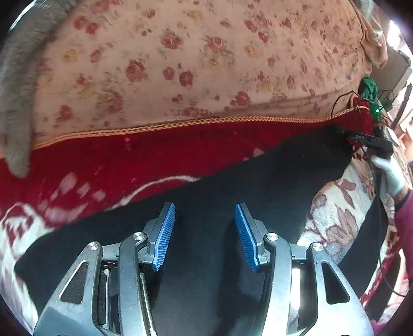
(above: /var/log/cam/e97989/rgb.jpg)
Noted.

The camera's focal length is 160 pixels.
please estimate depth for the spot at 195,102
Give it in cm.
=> approximately 20.8 cm
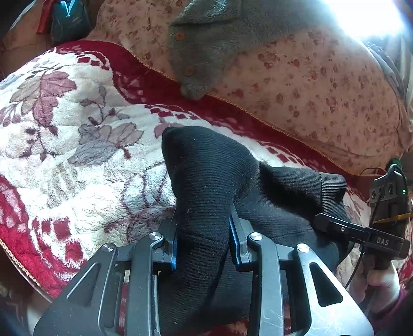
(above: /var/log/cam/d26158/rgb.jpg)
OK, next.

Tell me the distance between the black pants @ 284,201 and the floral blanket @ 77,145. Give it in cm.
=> approximately 30.8 cm
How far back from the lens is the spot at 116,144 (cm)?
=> approximately 21.1 cm
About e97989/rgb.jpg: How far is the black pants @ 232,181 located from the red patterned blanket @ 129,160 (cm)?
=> approximately 12.7 cm
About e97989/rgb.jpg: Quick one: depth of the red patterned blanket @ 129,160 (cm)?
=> approximately 18.0 cm
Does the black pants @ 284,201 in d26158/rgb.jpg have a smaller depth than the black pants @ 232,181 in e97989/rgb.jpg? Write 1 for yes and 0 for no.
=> 1
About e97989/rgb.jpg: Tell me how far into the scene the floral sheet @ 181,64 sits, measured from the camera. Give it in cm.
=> approximately 17.3 cm
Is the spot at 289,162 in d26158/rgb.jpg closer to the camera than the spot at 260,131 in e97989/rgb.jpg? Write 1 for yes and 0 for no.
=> 0
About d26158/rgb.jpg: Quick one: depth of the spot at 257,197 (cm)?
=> approximately 15.1 cm
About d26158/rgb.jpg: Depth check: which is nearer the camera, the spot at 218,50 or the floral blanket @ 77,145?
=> the floral blanket @ 77,145
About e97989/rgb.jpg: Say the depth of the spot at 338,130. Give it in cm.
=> approximately 29.6 cm
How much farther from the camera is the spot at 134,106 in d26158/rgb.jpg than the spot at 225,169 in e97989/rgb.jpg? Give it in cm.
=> 11.3 cm
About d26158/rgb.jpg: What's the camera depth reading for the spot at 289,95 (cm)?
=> approximately 36.8 cm
